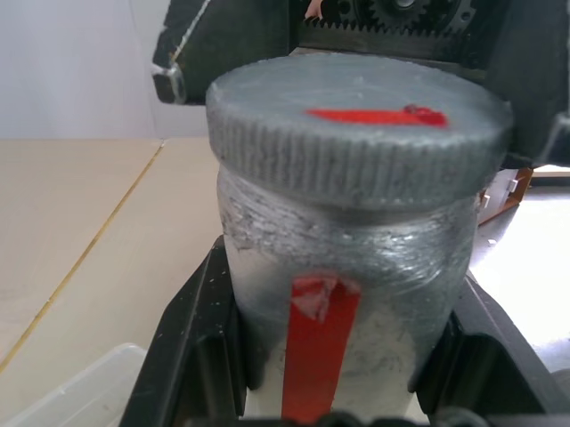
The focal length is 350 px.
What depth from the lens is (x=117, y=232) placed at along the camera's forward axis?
0.39 metres

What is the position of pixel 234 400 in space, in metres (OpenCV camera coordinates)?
(-0.010, 0.036, 0.066)

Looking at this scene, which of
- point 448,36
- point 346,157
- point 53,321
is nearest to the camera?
point 346,157

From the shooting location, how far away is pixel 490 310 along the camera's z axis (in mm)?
63

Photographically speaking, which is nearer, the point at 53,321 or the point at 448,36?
the point at 448,36

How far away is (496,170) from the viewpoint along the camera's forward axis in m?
0.05

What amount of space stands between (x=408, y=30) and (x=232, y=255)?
7.6cm

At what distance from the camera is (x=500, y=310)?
0.06m

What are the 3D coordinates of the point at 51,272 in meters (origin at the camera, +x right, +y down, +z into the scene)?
(-0.230, 0.057, 0.339)

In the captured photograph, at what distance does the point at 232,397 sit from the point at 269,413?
0.01 m

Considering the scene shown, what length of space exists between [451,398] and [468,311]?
1.7cm

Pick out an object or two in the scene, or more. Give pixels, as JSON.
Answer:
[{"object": "jar", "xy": [342, 294]}]

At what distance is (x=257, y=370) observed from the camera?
0.221 ft

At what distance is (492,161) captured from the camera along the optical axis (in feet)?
0.17

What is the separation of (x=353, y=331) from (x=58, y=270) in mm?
371

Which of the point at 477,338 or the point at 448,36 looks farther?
the point at 448,36

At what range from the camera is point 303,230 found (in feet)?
0.17

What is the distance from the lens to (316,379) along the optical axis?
6.2 cm
